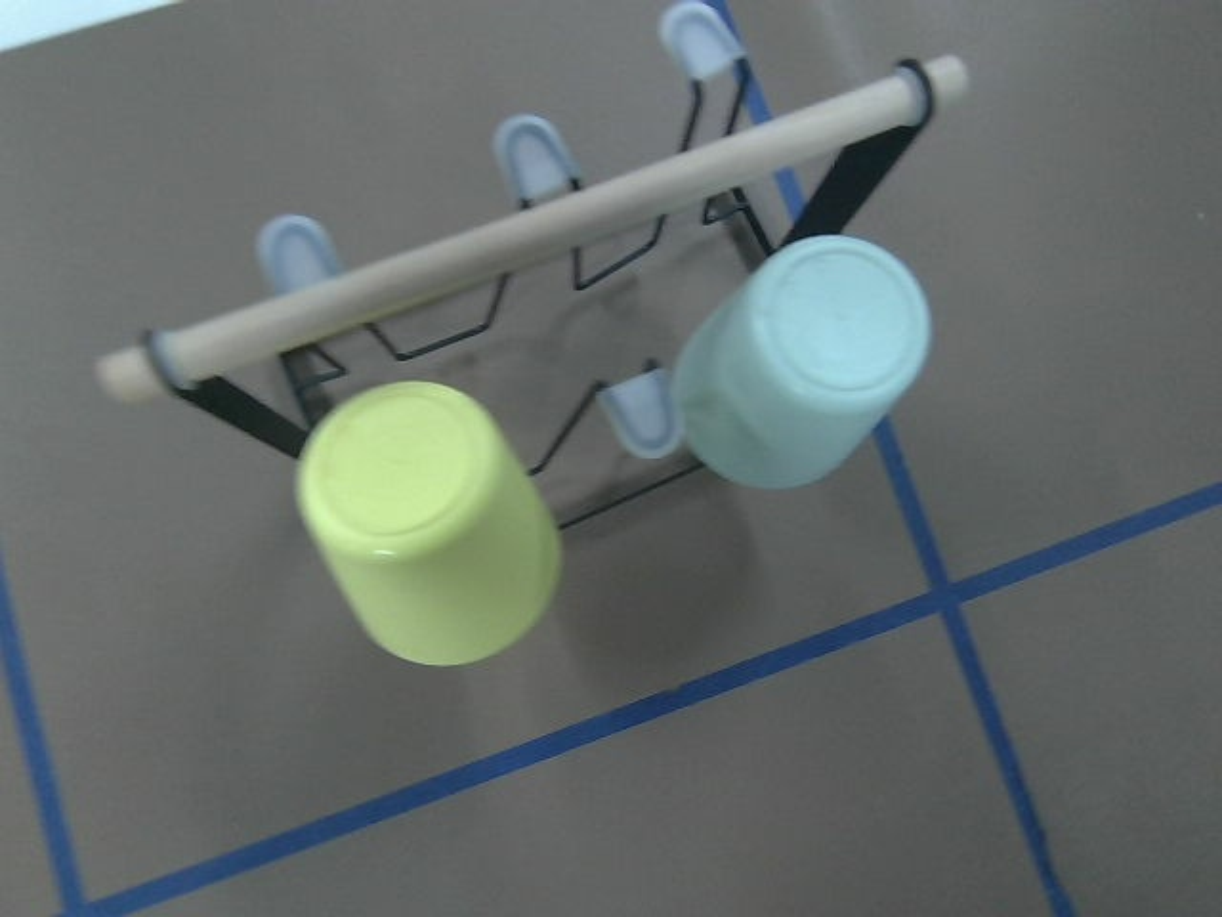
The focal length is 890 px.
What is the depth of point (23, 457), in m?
0.418
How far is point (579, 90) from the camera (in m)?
0.458
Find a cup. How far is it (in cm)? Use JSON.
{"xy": [430, 526], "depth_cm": 25.6}
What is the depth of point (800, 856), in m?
0.406
